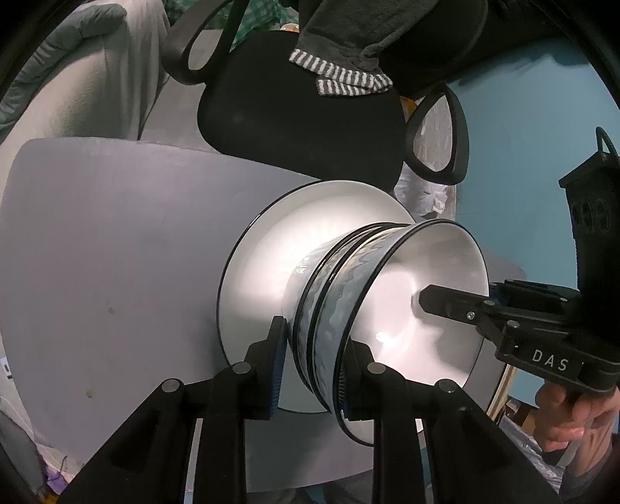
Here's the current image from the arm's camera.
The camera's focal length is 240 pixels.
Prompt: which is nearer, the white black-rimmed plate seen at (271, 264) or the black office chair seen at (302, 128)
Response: The white black-rimmed plate is closer.

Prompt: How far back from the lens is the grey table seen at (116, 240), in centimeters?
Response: About 14.2 centimeters from the camera.

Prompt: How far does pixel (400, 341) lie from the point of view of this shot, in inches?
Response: Depth: 5.9 inches.

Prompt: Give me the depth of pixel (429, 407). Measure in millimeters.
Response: Roughly 61 millimeters.

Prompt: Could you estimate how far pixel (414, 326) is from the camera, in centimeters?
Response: That's 15.0 centimeters.

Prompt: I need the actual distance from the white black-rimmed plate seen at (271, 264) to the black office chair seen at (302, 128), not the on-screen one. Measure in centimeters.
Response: Estimated: 37.9 centimeters.

